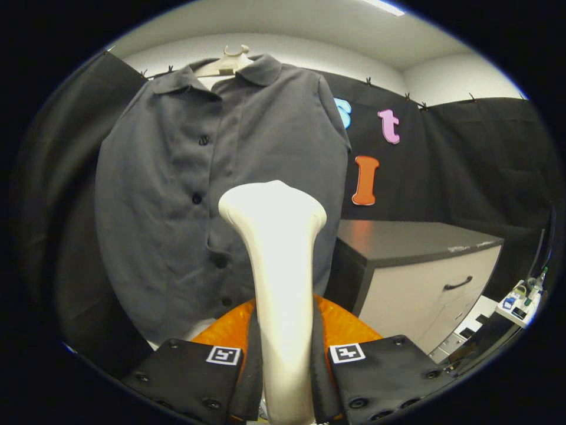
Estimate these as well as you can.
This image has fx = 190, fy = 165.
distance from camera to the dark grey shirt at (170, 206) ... 26 cm
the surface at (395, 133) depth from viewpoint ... 110 cm
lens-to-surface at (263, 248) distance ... 13 cm
